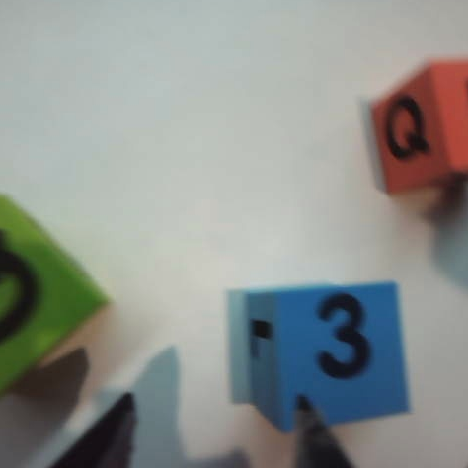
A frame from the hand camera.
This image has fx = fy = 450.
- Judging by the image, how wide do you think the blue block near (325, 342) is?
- I'd estimate 6.4 centimeters.
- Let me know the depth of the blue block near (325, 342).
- 16.4 centimeters or so.
